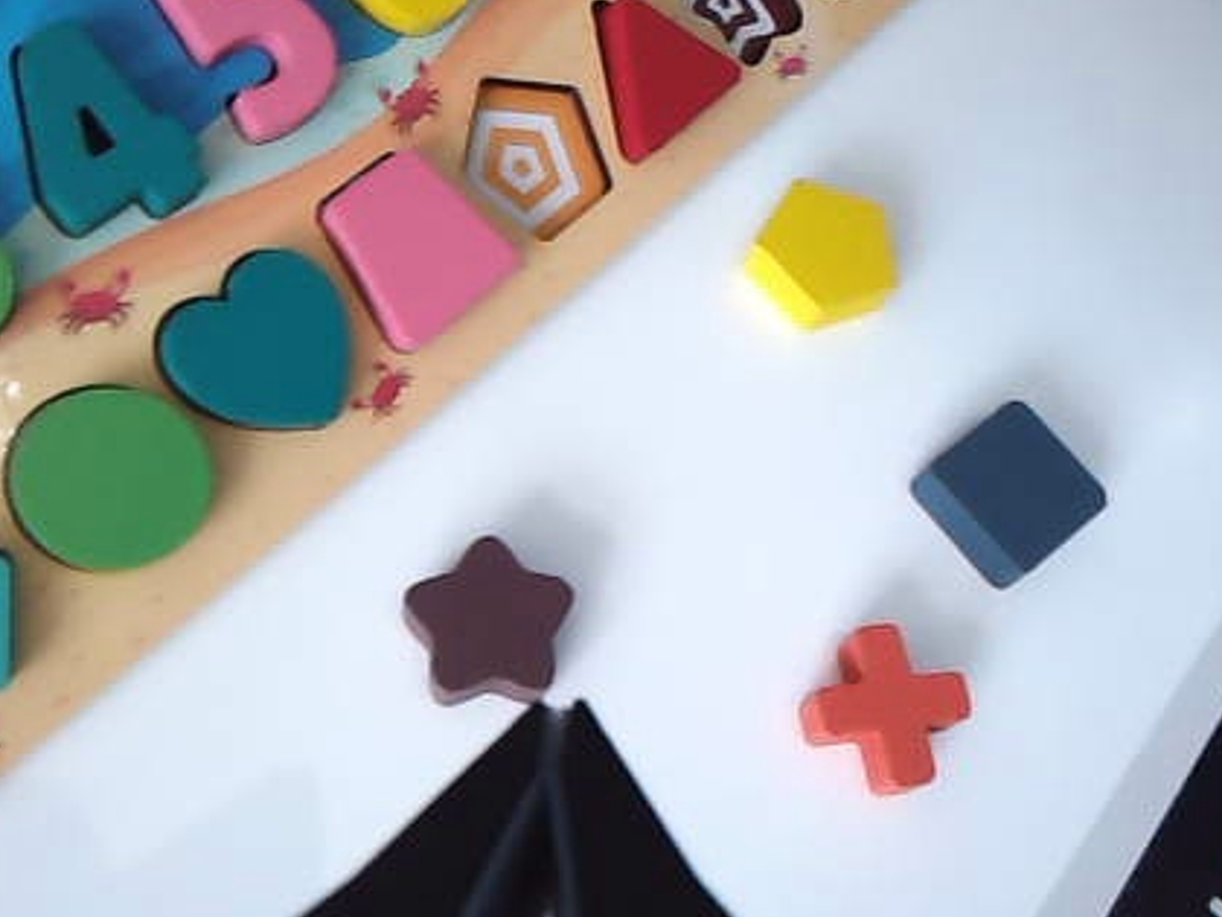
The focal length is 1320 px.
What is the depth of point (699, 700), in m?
0.280
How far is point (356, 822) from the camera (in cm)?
25.9
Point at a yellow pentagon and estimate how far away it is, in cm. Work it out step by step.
Pixel: (824, 257)
Edge pixels: (768, 216), (887, 301)
Apparent size = √((887 - 768)² + (301 - 216)²) = 146 px
Real size ≈ 3.4 cm
Distance = focal length · real size / apparent size = 1320 · 3.4 / 146 = 30.7 cm
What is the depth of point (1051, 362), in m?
0.327
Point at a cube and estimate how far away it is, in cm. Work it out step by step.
Pixel: (1011, 487)
Edge pixels: (953, 540), (1064, 445)
Apparent size = √((1064 - 953)² + (540 - 445)²) = 146 px
Real size ≈ 3.4 cm
Distance = focal length · real size / apparent size = 1320 · 3.4 / 146 = 30.7 cm
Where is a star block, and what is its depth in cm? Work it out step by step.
Pixel: (484, 624)
Edge pixels: (405, 620), (565, 620)
Apparent size = 565 - 405 = 160 px
Real size ≈ 3.3 cm
Distance = focal length · real size / apparent size = 1320 · 3.3 / 160 = 27.2 cm
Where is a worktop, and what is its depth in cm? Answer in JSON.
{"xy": [635, 525], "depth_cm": 29.0}
